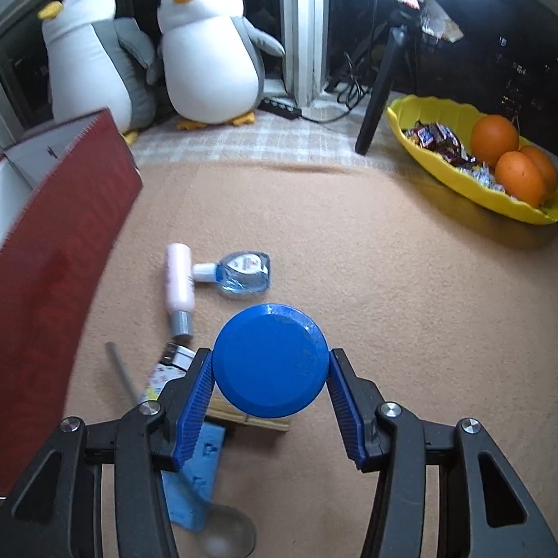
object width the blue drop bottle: 30 mm
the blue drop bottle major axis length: 58 mm
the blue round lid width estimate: 47 mm
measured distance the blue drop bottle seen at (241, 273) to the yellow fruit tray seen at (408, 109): 296 mm
